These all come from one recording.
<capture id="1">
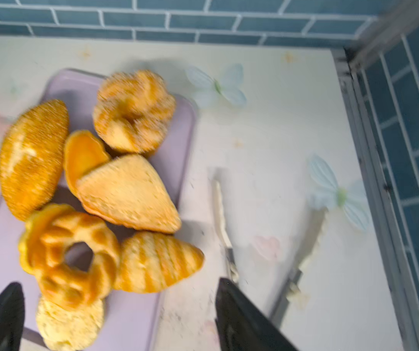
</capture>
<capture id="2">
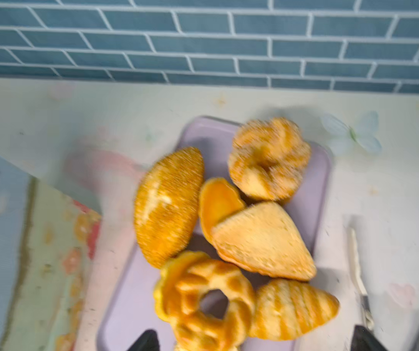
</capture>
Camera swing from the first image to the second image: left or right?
Left
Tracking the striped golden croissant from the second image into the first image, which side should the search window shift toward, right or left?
Left
